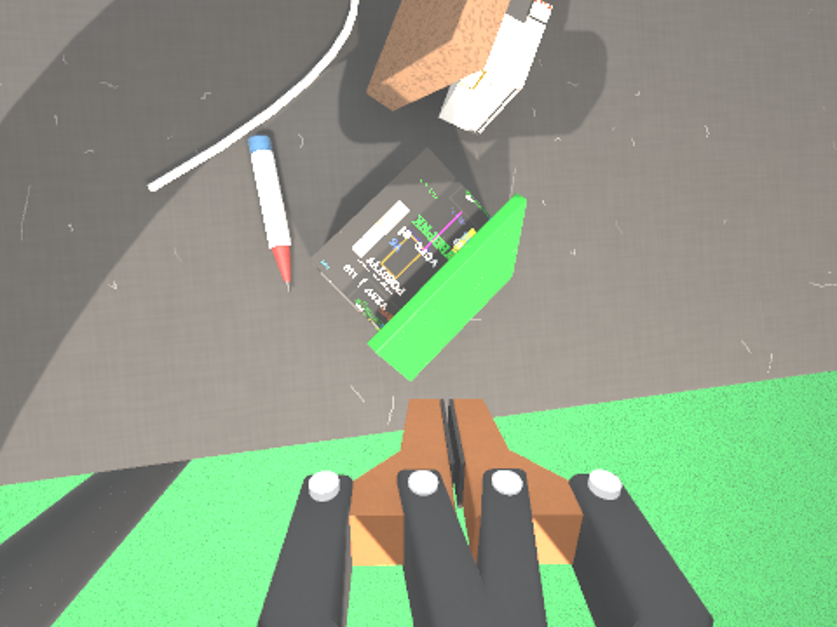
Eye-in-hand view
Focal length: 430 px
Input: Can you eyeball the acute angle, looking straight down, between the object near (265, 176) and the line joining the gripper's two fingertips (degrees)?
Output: 79
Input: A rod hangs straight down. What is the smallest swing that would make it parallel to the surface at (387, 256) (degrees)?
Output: 90
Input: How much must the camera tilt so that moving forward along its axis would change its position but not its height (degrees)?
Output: 78
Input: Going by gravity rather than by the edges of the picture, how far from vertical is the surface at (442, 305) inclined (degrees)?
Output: 27
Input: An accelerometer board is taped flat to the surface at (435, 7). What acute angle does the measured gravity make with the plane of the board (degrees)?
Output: 23
